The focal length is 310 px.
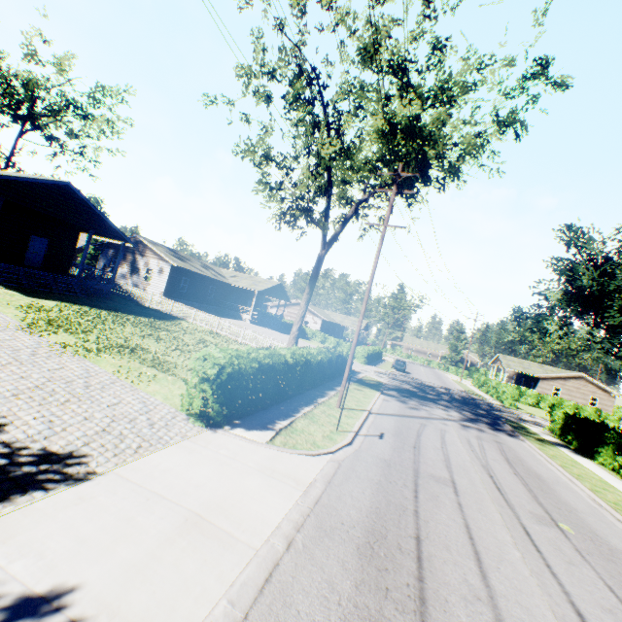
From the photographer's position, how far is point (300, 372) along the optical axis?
606 inches

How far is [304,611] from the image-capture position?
4.09m

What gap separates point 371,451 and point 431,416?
9954 millimetres

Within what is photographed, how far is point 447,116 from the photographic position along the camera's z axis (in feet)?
51.4

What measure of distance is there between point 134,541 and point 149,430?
12.1ft

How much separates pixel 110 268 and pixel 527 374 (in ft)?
224

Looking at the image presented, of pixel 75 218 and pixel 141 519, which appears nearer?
pixel 141 519

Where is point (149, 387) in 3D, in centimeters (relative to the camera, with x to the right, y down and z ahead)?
(-535, 252, 1027)

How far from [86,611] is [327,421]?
9.34 metres

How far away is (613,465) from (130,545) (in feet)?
74.2

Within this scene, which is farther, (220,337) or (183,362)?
(220,337)

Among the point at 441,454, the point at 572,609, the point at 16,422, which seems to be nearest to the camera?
the point at 572,609

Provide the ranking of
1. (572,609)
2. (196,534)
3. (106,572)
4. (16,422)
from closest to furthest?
(106,572) → (196,534) → (572,609) → (16,422)

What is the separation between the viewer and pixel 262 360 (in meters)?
11.1

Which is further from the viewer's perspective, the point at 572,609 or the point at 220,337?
the point at 220,337

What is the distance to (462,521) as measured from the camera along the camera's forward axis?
7.47 m

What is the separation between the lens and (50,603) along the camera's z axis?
11.0ft

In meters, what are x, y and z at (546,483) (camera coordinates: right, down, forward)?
(9.11, 6.67, 12.02)

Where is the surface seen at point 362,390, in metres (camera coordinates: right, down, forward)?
(3.41, 5.30, 20.81)

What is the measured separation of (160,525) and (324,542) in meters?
2.74

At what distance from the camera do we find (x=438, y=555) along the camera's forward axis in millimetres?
5973

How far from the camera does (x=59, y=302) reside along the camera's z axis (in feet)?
54.1

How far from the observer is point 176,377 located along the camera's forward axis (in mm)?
11594
